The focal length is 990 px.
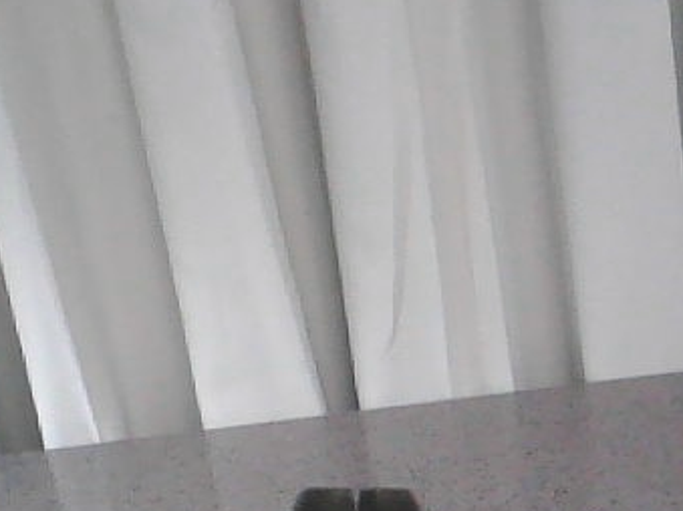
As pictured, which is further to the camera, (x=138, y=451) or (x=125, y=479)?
(x=138, y=451)

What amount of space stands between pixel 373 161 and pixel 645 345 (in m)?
0.265

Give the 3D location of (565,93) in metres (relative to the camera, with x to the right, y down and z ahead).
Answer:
(0.164, -0.118, 0.735)

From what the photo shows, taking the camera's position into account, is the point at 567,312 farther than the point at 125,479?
Yes

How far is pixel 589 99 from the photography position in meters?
0.734

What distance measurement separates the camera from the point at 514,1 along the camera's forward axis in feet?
2.383

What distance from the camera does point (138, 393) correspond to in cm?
83.4

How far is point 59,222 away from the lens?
778mm

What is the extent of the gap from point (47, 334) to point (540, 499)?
41.4 centimetres

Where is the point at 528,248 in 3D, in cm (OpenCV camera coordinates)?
(14.8, -0.5, 78.1)

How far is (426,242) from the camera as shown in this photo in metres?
0.760

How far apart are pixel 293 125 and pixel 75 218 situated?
0.613 ft

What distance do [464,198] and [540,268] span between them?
0.089 metres

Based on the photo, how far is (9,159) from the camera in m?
0.753

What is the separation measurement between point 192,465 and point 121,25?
33.0 centimetres

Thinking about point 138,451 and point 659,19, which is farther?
point 138,451

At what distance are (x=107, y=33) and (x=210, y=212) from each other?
0.487 feet

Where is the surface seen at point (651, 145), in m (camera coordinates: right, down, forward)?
(0.231, -0.081, 0.744)

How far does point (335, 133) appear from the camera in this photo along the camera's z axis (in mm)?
749

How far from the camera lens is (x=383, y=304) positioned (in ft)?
2.570

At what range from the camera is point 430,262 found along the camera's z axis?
2.509ft
